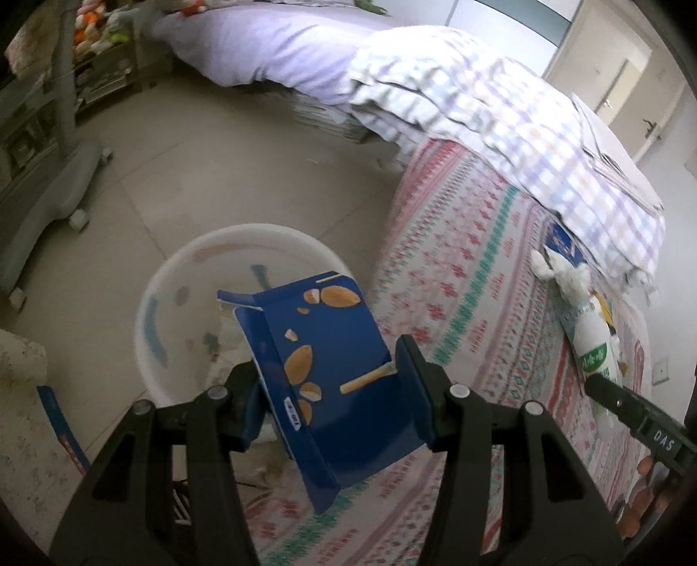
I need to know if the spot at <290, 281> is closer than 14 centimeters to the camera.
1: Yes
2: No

2

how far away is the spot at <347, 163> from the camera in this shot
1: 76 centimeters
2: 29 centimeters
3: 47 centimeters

1

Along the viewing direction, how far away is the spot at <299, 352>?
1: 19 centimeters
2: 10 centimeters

2

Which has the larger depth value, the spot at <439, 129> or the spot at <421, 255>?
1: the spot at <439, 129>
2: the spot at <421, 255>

1

